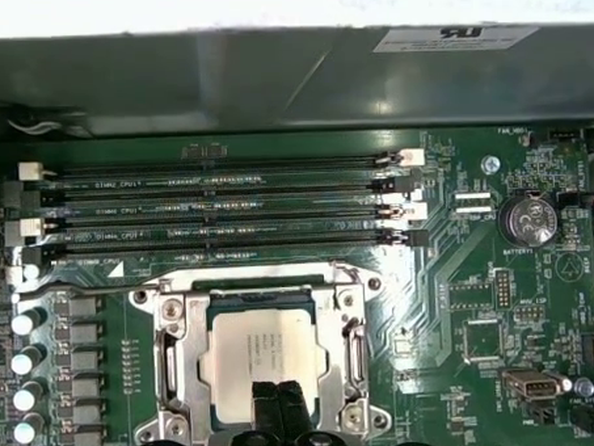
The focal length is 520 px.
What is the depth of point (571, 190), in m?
0.217
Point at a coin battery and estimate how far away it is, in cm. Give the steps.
Pixel: (531, 221)
Opposite edges: (500, 222), (557, 222)
Span in pixels = 557 - 500 = 57 px
Physical span ≈ 2.3 cm
Distance = focal length · physical span / span in pixels = 520 · 2.3 / 57 = 21.0 cm
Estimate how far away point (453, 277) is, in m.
0.214
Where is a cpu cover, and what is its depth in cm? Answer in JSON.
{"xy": [261, 291], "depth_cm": 20.6}
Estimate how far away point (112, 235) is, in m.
0.206
